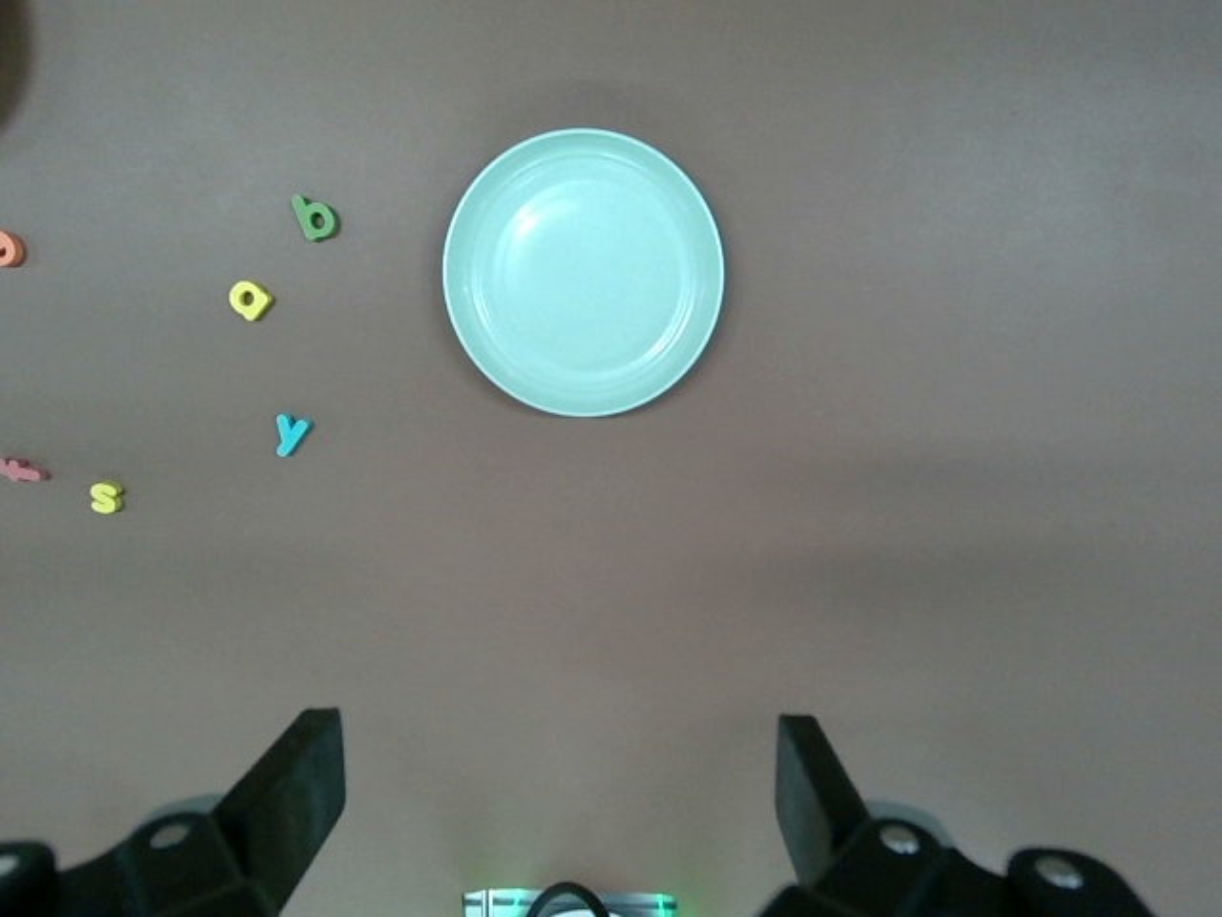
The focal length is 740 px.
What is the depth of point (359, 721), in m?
0.633
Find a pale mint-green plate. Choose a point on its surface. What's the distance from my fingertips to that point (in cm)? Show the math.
Where the fingertips would meet: at (567, 730), depth ≈ 16.4 cm
Pale mint-green plate: at (583, 272), depth ≈ 53.9 cm
Forward = object depth - fingertip depth = 53.9 - 16.4 = 37.5 cm
Right of the fingertips ≈ -1.3 cm
Down from the fingertips ≈ -19.8 cm
Distance = √(forward² + right² + down²) = √(37.5² + (-1.3)² + (-19.8)²) = 42.4 cm
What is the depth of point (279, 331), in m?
0.554
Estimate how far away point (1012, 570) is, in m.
0.600
